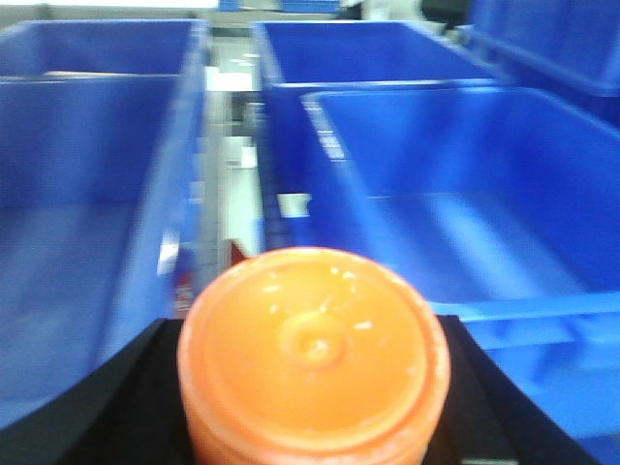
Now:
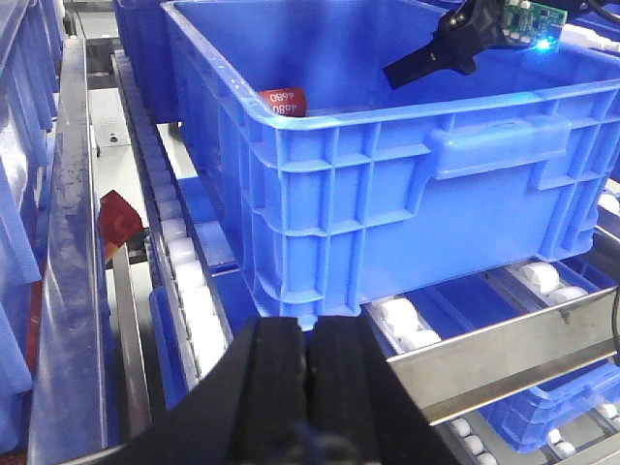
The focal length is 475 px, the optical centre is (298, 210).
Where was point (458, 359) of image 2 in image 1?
out of view
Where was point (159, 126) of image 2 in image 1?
[285, 195]
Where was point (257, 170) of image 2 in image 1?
hidden
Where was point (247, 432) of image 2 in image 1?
on the gripper
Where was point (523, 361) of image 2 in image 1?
out of view
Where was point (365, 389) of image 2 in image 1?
on the gripper
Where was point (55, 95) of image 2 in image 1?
[197, 159]
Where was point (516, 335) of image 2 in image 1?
out of view
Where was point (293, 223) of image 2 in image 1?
hidden
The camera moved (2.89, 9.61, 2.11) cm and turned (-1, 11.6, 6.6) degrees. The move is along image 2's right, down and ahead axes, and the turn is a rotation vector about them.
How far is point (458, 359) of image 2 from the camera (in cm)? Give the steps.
Match in image 1: out of view, so can't triangulate
Depth ≈ 33.5 cm
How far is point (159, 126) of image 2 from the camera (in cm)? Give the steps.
Match in image 1: (285, 195)
Lens distortion: small
With the camera's turn undone = (285, 195) rotated by (1, -11.6, -6.6) degrees = (185, 193)
Disparity in y = 193 - 126 = 67 px
Pixels from centre = 193 - 210 = -17 px
Depth = (focal length * move down - pixels from centre * move ahead) / disparity = (475 * 9.61 - (-17) * 2.11) / 67 = (4564.75 - (-35.87)) / 67 = 4600.62 / 67 = 68.7 cm
